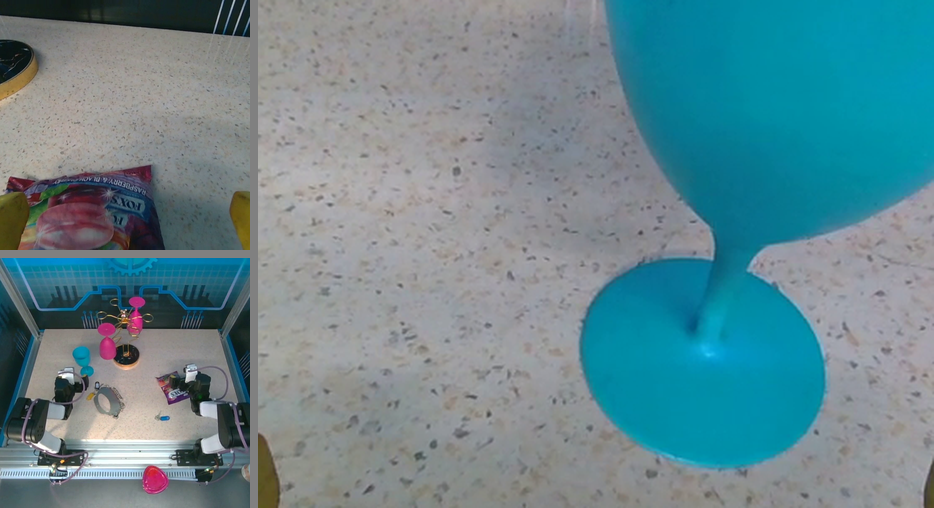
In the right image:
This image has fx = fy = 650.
The turquoise goblet located at (840, 34) is at a depth of 8 centimetres.
Between the point at (802, 341) and the point at (782, 66), the one more in the foreground is the point at (782, 66).
Going straight from the turquoise goblet located at (840, 34) to the point at (802, 341) covers 14 centimetres.
Comparing the point at (484, 248) with the point at (371, 438), the object at greater depth is the point at (484, 248).
Along the camera's viewing axis, the point at (783, 474) is 18 centimetres out.
